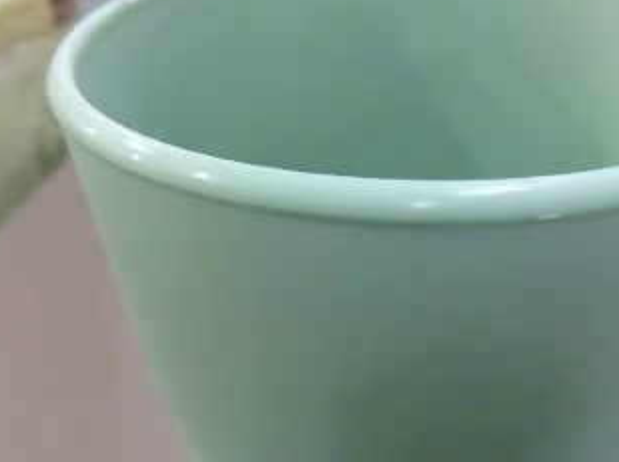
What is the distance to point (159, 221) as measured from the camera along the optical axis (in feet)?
0.213

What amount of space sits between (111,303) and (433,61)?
0.208 metres

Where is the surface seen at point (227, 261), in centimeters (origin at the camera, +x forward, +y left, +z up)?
(6.3, 0.7, -0.3)

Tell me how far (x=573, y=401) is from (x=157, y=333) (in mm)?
45

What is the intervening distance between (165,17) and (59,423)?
17.9cm

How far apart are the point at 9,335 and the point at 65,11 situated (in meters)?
0.269

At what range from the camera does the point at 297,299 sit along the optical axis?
0.063 metres

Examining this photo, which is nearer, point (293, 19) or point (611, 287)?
point (611, 287)

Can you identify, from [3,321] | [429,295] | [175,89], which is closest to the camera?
[429,295]

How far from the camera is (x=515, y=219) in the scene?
0.182 ft

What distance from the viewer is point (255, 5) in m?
0.114

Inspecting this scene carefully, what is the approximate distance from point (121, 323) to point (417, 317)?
238 mm

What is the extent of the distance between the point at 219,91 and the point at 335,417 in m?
0.063

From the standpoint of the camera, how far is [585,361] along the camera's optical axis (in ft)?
0.217

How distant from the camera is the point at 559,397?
6.9 cm

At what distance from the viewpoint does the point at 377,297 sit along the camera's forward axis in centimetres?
6.0

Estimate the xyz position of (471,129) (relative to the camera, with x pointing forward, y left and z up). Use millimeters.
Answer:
(127, -29, 18)

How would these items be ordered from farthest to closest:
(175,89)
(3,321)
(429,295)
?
1. (3,321)
2. (175,89)
3. (429,295)

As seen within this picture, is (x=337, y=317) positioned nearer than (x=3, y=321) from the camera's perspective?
Yes

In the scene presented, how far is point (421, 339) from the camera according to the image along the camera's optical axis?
0.205 feet

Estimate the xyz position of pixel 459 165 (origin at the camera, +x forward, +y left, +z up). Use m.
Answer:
(0.130, -0.027, 0.012)

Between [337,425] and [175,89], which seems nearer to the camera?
[337,425]

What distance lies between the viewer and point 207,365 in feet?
0.247
